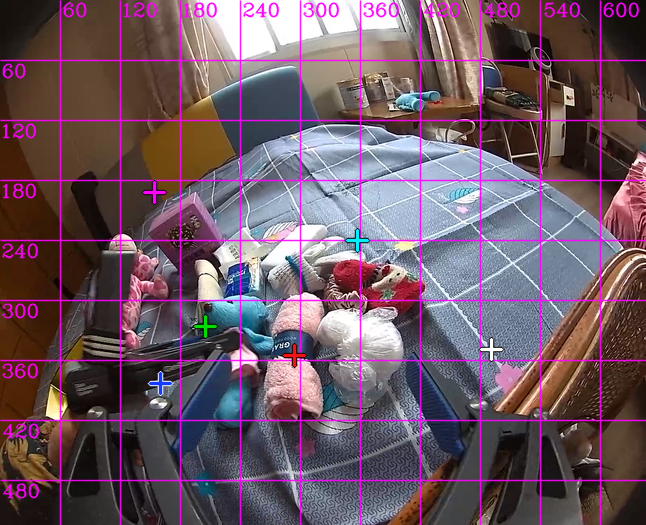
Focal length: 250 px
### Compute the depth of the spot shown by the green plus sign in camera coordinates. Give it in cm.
around 24.3cm

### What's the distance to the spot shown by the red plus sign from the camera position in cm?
around 20.3cm

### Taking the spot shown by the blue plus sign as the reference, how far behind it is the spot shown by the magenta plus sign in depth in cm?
around 73.4cm

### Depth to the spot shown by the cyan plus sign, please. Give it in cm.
around 33.9cm

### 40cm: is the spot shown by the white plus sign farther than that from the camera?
no

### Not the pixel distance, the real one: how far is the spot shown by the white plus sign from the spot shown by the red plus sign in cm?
around 17.9cm

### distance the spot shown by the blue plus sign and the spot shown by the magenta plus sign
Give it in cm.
around 105.8cm

